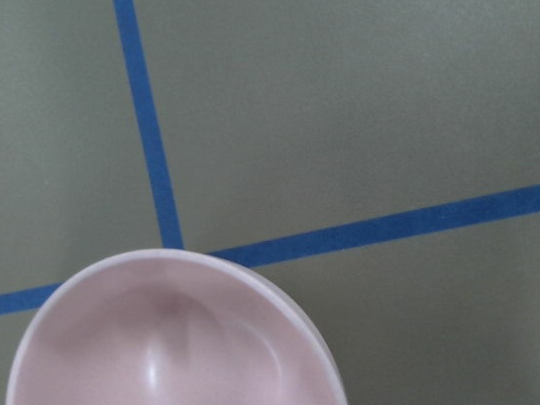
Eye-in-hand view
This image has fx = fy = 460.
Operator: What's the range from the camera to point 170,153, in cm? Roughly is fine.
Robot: roughly 21 centimeters
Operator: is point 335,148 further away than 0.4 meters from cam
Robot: no
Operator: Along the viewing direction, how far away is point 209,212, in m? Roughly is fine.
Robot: roughly 0.21 meters
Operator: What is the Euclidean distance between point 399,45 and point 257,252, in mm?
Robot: roughly 107 millimeters
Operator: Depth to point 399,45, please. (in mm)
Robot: roughly 188 millimeters
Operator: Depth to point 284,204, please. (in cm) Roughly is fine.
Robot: roughly 20 centimeters
